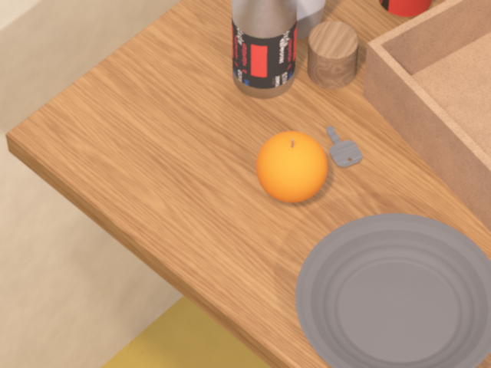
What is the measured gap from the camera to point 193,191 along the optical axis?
1473 millimetres

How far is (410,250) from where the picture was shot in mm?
1424

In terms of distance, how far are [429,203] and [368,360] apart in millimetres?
176

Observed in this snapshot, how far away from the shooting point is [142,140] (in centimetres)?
150.7

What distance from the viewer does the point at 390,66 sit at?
1460mm

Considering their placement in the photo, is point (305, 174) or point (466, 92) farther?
point (466, 92)

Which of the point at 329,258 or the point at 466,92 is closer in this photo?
the point at 329,258

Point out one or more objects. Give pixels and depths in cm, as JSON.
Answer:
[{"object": "plate", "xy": [396, 295], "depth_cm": 140.3}]

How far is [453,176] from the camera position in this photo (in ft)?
4.777

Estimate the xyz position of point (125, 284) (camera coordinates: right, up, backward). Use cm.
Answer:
(-16.4, -13.7, -224.9)

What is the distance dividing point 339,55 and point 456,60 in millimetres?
126

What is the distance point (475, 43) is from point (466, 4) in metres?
0.066

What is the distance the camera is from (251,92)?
1.531 m

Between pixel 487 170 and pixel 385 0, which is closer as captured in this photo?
pixel 487 170

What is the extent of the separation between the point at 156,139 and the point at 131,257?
0.727 m

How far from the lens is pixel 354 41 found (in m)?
1.515

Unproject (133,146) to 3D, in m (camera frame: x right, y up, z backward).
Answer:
(-0.102, 0.034, -1.502)

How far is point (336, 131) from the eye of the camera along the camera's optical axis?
1512mm
